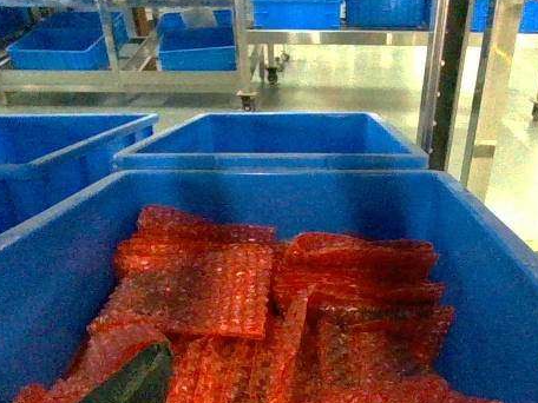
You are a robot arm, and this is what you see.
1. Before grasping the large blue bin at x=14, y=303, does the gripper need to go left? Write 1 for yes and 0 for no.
1
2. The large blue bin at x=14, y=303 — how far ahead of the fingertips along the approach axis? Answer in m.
0.167 meters
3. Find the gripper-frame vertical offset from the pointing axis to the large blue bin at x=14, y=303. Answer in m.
0.115 meters down
